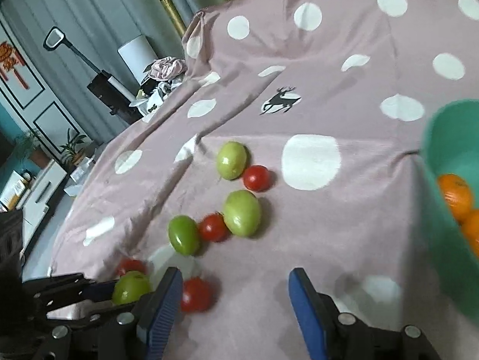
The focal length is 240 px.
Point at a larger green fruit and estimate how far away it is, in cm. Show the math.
Pixel: (241, 209)
Edge pixels: (241, 189), (241, 236)
Size in pixels = 236 − 189 = 47 px
Real size ≈ 4.5 cm
Depth = focal length × real size ÷ size in pixels = 240 × 4.5 ÷ 47 = 23.0 cm
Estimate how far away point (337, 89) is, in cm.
32.4
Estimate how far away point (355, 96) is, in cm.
29.5
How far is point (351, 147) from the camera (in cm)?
21.1
